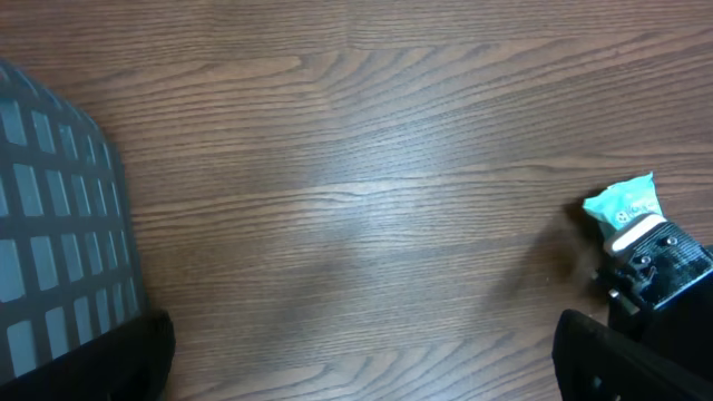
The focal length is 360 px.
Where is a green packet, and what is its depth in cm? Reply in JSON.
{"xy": [627, 199], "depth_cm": 33.8}
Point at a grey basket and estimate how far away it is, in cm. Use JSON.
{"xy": [72, 293], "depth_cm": 19.6}
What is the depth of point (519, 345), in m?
0.350
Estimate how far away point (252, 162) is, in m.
0.326
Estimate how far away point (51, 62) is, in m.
0.309
